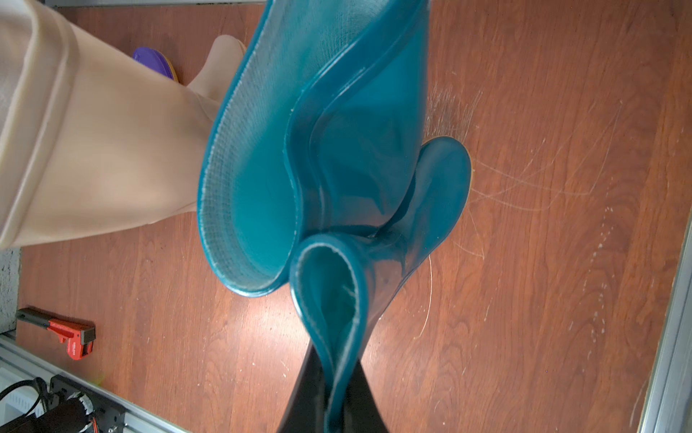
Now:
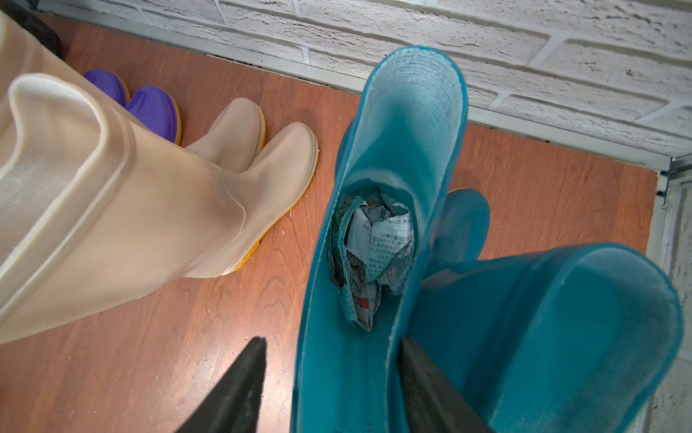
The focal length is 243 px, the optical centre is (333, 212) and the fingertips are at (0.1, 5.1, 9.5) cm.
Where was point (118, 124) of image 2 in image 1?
[52, 18]
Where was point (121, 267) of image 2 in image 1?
[116, 177]
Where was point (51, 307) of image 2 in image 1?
[66, 214]
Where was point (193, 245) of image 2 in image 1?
[184, 166]
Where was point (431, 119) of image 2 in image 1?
out of view
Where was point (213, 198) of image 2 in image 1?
[191, 119]
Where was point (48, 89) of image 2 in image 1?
out of view
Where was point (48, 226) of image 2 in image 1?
[19, 114]
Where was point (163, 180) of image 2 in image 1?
[119, 84]
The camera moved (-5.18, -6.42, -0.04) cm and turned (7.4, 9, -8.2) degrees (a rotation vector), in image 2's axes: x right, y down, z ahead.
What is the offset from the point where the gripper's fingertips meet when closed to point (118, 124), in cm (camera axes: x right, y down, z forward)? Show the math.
Same point in image 1: (52, 18)
Lens distortion: small
Without the rotation = (52, 18) rotated by (-7.4, -9, 8.2) degrees = (19, -10)
Disparity in y = -10 - 124 = -134 px
Pixels from centre = -10 - 212 = -222 px
Depth = (focal length * move down - pixels from centre * move ahead) / disparity = (243 * (-6.42) - (-222) * (-0.04)) / (-134) = (-1560.06 - 8.88) / (-134) = -1568.94 / (-134) = 11.7 cm
Right of the camera ≈ -10.4 cm
Down from the camera ≈ -4.0 cm
Offset = (right, down, depth) - fingertips = (-10.4, -4.0, 11.7) - (0.1, 5.1, 9.5) = (-10.5, -9.1, 2.2) cm
Would the fingertips close on that exact spot? no
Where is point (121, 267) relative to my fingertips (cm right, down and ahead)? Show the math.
Same point in image 1: (116, 177)
Lens distortion: small
Without the rotation = (116, 177) rotated by (-7.4, -9, 8.2) degrees = (48, 167)
Disparity in y = 167 - 267 = -100 px
Pixels from centre = 167 - 212 = -45 px
Depth = (focal length * move down - pixels from centre * move ahead) / disparity = (243 * (-6.42) - (-45) * (-0.04)) / (-100) = (-1560.06 - 1.8) / (-100) = -1561.86 / (-100) = 15.6 cm
Right of the camera ≈ -13.6 cm
Down from the camera ≈ 3.3 cm
Offset = (right, down, depth) - fingertips = (-13.6, 3.3, 15.6) - (0.1, 5.1, 9.5) = (-13.7, -1.8, 6.1) cm
Would the fingertips close on that exact spot? no
